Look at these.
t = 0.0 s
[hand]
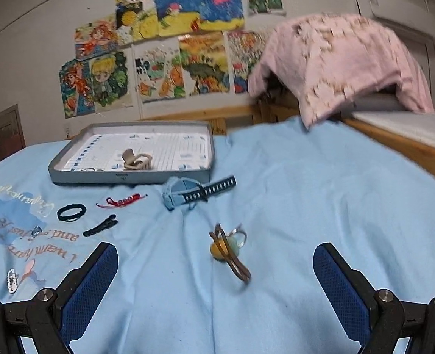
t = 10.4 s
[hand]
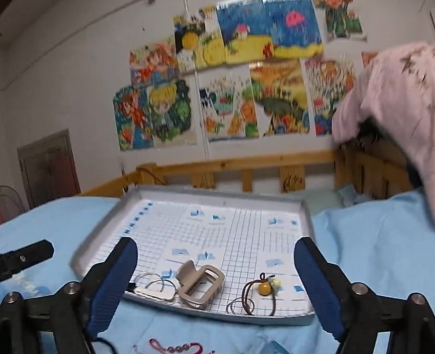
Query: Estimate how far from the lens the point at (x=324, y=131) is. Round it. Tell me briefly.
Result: The camera is 40 inches from the point at (x=324, y=131).
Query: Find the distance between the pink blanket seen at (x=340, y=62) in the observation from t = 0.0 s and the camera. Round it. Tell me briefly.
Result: Its depth is about 19 inches.
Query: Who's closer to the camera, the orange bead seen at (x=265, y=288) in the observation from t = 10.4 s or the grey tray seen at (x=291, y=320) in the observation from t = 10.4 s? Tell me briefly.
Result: Going with the grey tray.
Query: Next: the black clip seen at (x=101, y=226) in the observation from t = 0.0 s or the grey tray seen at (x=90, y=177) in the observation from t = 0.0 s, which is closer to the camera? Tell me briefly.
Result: The closer one is the black clip.
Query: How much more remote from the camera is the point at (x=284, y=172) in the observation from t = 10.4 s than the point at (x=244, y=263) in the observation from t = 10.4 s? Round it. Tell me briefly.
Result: It's 29 inches deeper.
